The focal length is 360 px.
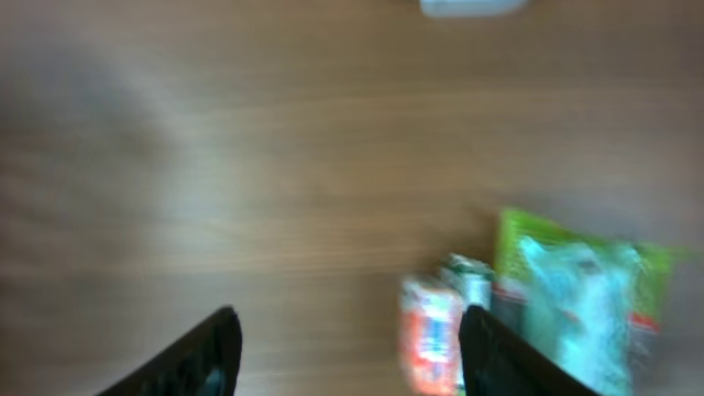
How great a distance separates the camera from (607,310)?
23.9 cm

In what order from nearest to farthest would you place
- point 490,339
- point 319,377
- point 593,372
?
point 490,339 → point 593,372 → point 319,377

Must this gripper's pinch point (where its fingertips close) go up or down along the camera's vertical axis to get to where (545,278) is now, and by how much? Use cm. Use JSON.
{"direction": "down", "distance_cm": 2.4}

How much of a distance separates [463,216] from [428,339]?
10.6 centimetres

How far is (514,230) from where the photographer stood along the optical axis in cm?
29.3

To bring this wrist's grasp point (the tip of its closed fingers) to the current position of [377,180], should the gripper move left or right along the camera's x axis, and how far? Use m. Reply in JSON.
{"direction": "right", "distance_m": 0.022}

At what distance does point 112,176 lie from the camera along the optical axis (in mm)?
301

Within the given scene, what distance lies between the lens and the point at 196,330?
3.03 inches

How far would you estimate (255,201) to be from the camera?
0.989 ft

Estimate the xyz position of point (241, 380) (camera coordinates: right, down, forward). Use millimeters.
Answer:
(-93, 151, 297)

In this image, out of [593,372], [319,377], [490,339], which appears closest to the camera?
[490,339]

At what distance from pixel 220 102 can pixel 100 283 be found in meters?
0.182

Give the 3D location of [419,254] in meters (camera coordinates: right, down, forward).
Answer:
(0.056, 0.047, 0.301)

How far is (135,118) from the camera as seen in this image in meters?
0.302

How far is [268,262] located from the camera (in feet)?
0.983

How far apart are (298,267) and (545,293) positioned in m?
0.190

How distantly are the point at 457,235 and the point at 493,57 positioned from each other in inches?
6.16

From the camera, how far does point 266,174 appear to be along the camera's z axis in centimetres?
30.2

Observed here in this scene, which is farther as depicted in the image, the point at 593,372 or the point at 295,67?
the point at 295,67

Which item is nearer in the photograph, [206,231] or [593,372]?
[593,372]

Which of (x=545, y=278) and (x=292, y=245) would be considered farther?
(x=292, y=245)

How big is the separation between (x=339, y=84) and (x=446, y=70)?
0.092 m

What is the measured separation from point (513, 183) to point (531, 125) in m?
0.052

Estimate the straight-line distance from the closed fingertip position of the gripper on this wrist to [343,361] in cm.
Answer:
22.7

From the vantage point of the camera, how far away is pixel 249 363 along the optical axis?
297 mm

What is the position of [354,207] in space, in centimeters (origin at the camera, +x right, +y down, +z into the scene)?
(0.2, 0.7, 30.2)

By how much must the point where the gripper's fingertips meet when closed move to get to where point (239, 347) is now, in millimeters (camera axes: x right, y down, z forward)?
(-29, 6, -1)
